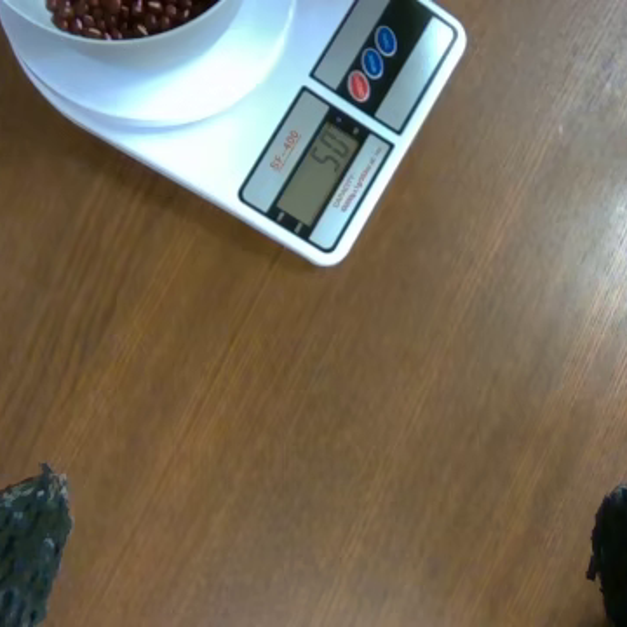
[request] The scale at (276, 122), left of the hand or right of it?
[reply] Left.
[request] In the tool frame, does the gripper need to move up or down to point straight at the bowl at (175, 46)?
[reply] Up.
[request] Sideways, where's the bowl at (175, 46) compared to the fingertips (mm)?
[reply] 69 millimetres left.
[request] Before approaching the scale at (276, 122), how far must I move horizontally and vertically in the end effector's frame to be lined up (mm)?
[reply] 32 millimetres left and 34 millimetres up.
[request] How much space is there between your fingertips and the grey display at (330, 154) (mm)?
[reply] 226 millimetres.
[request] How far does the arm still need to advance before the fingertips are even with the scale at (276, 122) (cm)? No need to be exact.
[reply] 23 centimetres.
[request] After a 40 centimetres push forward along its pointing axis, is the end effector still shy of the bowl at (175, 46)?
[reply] No.
